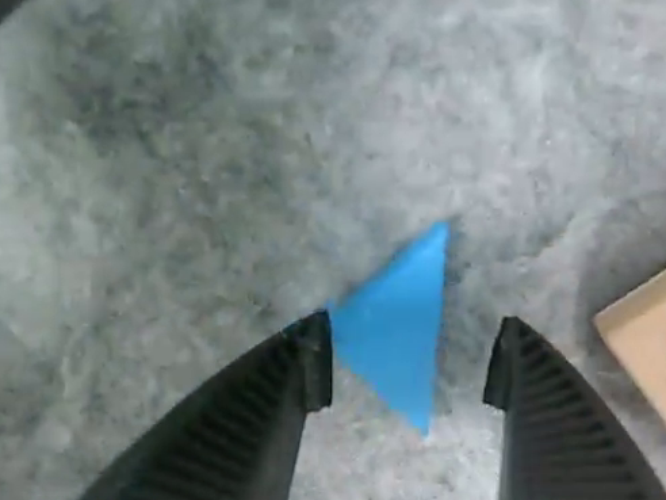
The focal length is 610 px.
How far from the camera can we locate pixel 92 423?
0.157 m

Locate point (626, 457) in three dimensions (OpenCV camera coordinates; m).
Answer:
(0.042, 0.030, 0.088)

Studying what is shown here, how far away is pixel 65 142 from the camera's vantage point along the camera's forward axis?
138 millimetres

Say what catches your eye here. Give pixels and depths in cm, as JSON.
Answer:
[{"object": "wooden tray", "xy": [638, 316], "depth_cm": 12.4}, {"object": "light blue triangle", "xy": [395, 324], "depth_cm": 13.6}]

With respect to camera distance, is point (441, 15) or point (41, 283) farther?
point (41, 283)

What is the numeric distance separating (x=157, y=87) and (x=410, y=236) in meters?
0.064

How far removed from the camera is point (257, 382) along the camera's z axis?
0.344 ft

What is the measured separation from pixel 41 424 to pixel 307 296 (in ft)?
0.249

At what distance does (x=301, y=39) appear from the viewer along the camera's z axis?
0.127m

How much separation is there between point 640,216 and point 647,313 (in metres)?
0.022

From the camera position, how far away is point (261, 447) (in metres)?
0.093

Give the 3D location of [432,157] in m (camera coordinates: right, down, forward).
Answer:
(0.022, -0.020, 0.132)

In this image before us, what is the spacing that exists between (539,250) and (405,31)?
5.6 cm

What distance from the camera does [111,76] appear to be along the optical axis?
0.436ft

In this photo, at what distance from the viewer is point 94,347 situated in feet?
0.498

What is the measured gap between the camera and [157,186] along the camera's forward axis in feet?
0.454

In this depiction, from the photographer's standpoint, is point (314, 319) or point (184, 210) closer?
point (314, 319)
